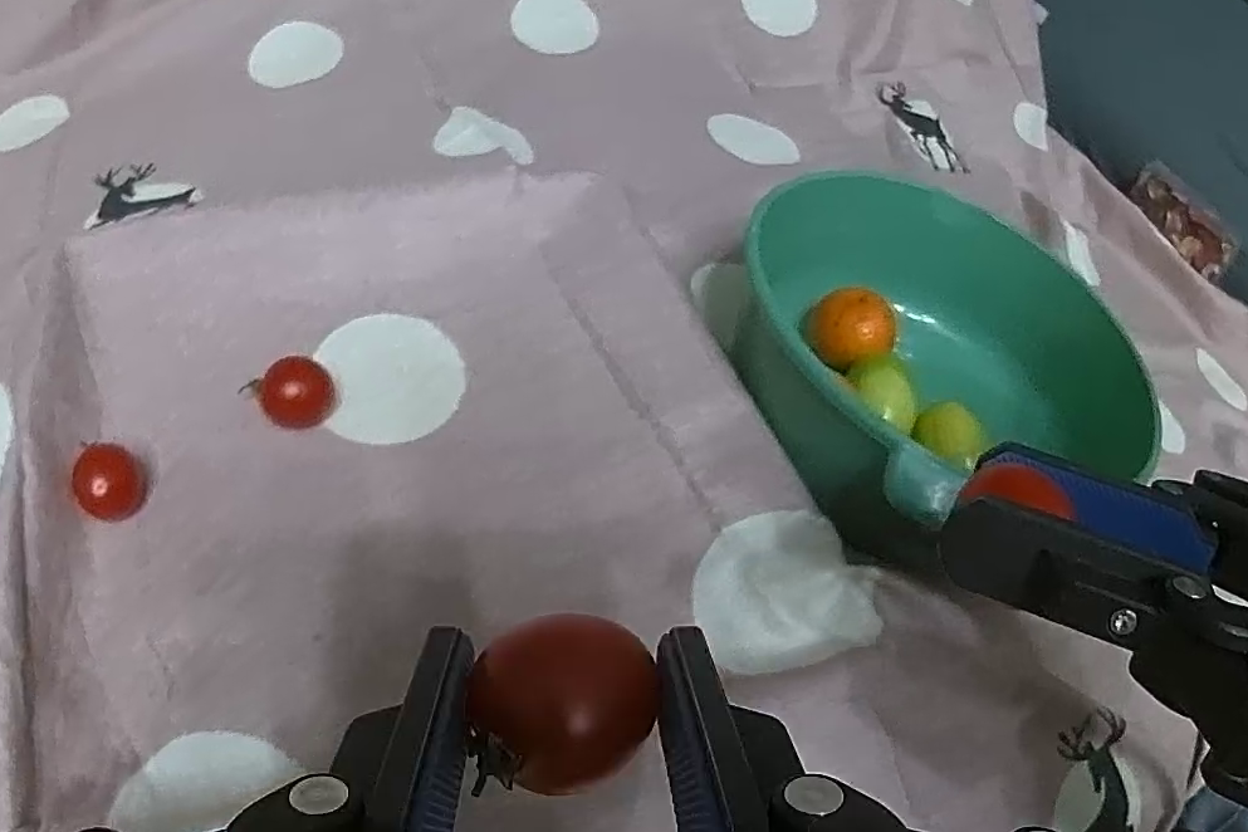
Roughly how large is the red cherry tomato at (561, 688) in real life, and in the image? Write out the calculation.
Real span: about 2.5 cm
Edges: (514, 627), (620, 766)
Span in pixels = sqrt((620 - 514)^2 + (766 - 627)^2) = 175 px
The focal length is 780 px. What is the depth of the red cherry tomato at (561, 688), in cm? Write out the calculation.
Depth = focal length * real span / span in pixels = 780 * 2.5 / 175 = 11.1 cm
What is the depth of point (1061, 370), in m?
0.34
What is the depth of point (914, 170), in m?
0.54
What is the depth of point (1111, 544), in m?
0.11
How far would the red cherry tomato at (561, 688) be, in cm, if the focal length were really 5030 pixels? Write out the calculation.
Depth = focal length * real span / span in pixels = 5030 * 2.5 / 175 = 71.9 cm
